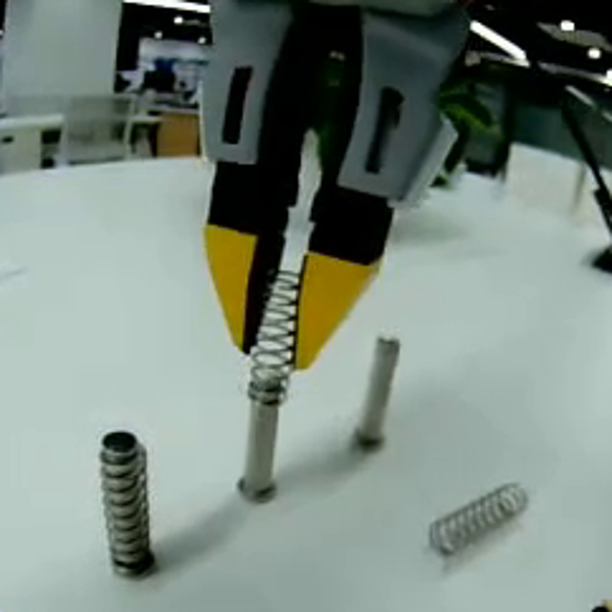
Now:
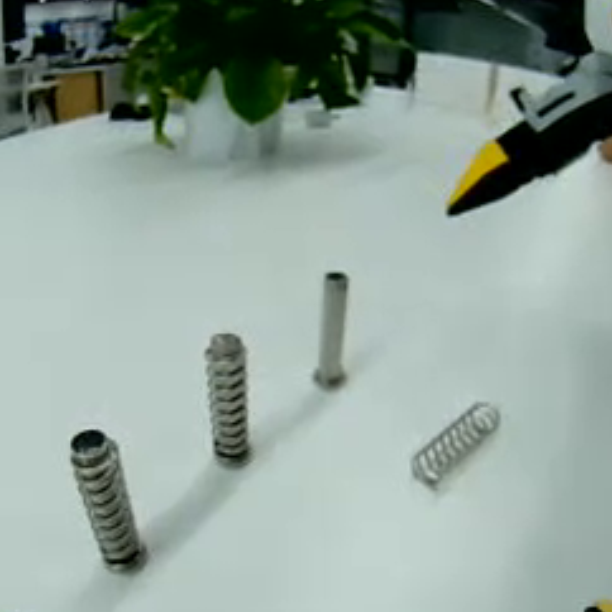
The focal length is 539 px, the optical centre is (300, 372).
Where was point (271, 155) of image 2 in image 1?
hidden
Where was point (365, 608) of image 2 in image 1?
out of view
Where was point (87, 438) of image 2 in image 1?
[119, 439]
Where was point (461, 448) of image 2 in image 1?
[482, 525]
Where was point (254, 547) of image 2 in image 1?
[259, 580]
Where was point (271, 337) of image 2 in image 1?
[315, 390]
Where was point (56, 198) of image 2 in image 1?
[140, 227]
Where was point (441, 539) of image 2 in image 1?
[444, 608]
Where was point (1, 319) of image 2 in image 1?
[65, 327]
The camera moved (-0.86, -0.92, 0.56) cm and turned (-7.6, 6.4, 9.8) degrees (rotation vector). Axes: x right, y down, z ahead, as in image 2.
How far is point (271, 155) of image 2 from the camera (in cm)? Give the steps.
Same point in image 1: hidden, so can't triangulate
Depth by eye ~ 70.1 cm
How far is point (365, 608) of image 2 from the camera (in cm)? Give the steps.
Same point in image 1: out of view, so can't triangulate
Depth by eye ~ 17.4 cm
